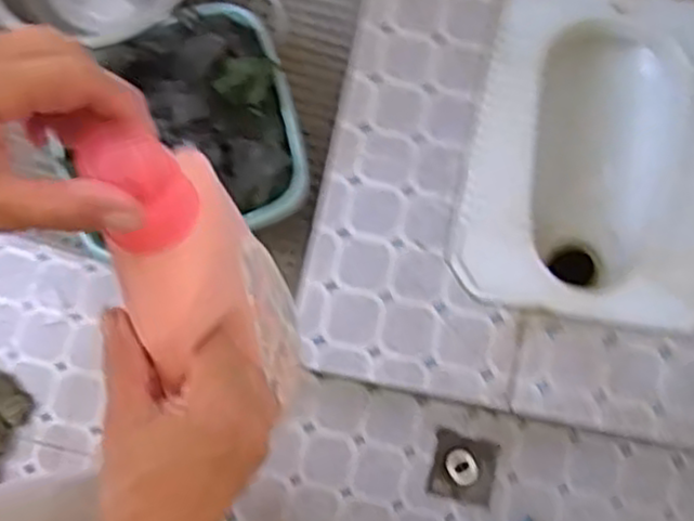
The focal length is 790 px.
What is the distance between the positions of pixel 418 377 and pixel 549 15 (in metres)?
0.564

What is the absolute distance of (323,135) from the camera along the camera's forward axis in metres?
1.242

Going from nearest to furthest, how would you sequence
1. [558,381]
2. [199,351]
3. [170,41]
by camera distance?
[199,351], [558,381], [170,41]

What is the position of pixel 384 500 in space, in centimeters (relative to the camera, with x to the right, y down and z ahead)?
(5.4, 34.5, 111.9)

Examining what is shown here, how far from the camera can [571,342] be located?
1.023m

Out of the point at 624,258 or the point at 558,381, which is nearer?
the point at 558,381

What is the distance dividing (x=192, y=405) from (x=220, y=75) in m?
0.778

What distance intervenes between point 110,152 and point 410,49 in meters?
0.839

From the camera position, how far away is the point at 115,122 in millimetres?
359

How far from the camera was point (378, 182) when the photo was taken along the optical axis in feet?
3.594

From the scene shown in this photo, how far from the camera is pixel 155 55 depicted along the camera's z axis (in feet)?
3.736

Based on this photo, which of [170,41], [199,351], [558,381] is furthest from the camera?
[170,41]

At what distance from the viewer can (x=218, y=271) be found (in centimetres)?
41.6

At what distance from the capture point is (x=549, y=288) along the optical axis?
3.417 feet

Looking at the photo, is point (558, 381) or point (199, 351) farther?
point (558, 381)

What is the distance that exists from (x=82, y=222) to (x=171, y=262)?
0.066 meters

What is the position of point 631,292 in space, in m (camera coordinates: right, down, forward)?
(0.380, 0.043, 1.027)

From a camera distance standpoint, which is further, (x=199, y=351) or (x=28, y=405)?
(x=28, y=405)

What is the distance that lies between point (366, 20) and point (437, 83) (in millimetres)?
149

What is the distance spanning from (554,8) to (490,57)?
120 mm

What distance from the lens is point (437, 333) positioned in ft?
3.420

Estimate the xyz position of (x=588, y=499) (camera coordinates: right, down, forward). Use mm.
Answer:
(352, 349, 1117)

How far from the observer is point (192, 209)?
376 mm
